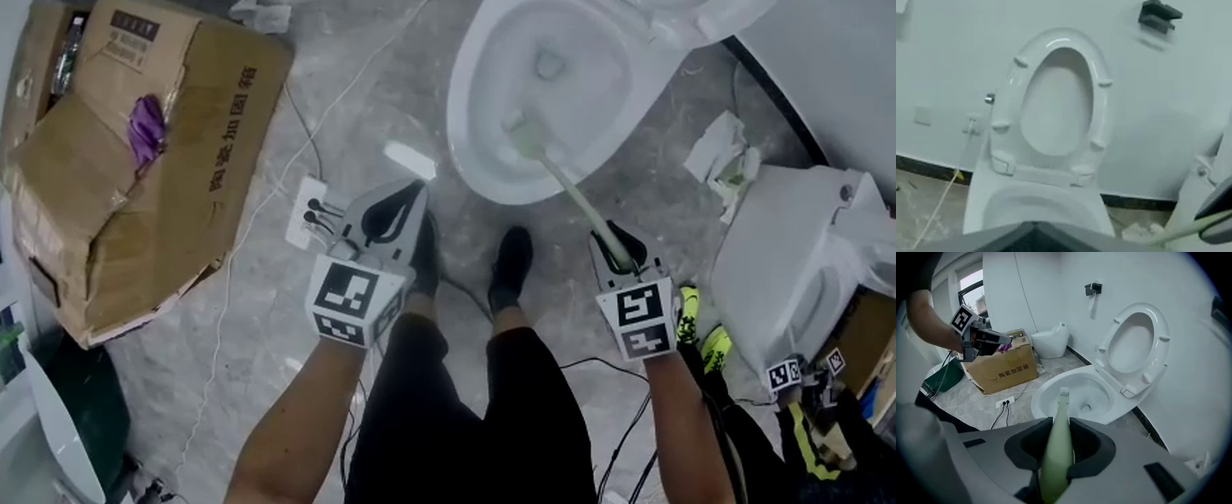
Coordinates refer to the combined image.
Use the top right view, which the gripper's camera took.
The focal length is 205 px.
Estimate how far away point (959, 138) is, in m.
0.98
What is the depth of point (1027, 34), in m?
0.84
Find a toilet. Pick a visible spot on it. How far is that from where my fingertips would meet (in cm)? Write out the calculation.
Where the fingertips would meet: at (1052, 216), depth: about 11.0 cm
Toilet: at (1041, 181), depth: about 58.7 cm
Ahead = object depth - fingertip depth = 58.7 - 11.0 = 47.7 cm
Right of the fingertips: about 0.0 cm
Down from the fingertips: about 12.0 cm
Total distance = sqrt(ahead^2 + right^2 + down^2) = sqrt(47.7^2 + 0.0^2 + 12.0^2) = 49.2 cm
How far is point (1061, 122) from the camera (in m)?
0.64
